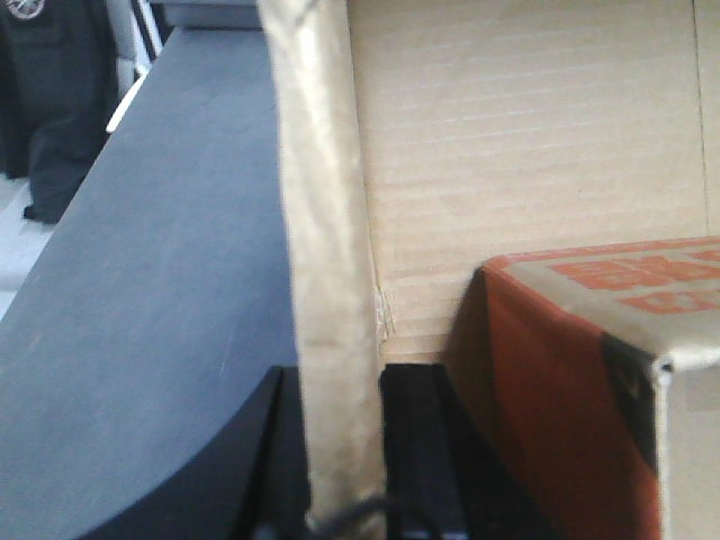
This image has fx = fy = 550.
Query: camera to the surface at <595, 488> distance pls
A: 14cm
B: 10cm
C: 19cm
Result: A
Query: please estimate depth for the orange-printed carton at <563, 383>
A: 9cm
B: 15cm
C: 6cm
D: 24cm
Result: B
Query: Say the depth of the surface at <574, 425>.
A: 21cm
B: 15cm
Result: B
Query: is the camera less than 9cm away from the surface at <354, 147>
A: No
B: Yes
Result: B
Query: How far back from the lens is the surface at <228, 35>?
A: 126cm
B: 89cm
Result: B
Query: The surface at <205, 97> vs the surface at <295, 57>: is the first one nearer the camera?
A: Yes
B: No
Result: B
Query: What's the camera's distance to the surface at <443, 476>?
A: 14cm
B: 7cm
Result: B
